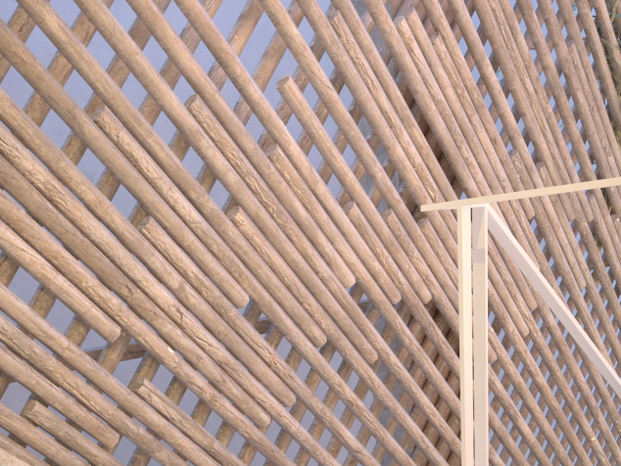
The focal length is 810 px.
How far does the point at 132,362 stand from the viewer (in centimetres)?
331

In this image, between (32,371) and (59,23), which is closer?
(32,371)

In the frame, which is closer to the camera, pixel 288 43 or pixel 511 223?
pixel 288 43

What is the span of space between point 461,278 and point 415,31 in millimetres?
1110

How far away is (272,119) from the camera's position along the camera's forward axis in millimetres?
1812

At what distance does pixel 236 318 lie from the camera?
1.69 metres

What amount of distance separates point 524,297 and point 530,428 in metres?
0.45

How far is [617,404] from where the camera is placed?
310 cm

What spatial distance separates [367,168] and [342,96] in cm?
212

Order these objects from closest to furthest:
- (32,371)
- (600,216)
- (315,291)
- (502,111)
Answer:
(32,371) → (315,291) → (502,111) → (600,216)

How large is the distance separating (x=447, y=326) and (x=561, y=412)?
1.99 ft

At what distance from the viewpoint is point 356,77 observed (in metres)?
2.00

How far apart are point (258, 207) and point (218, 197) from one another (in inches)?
75.2

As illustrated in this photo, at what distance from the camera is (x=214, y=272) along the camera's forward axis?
167cm

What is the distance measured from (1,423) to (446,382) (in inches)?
49.2

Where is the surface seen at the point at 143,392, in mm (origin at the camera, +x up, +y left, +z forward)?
(-267, 308, 1516)

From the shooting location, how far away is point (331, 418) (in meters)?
1.87

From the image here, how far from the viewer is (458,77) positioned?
2.27 metres

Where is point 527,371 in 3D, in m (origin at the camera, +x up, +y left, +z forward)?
(-0.39, -0.67, 2.55)

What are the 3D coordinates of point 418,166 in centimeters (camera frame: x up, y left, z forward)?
(14, -25, 215)

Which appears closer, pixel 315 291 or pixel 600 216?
pixel 315 291

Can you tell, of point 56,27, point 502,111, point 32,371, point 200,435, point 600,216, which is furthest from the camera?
point 600,216

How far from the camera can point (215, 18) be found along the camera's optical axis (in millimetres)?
3715
